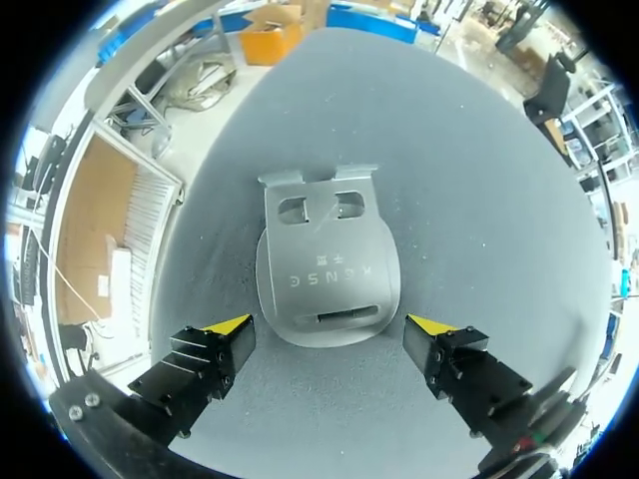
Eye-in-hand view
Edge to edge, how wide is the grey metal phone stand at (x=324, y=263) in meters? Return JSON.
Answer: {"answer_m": 0.086}
